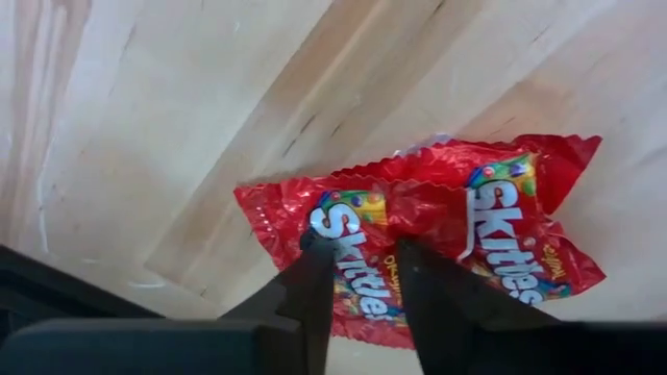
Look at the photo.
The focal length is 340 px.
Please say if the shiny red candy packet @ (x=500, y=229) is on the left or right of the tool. right
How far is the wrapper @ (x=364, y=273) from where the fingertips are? about 0.9cm
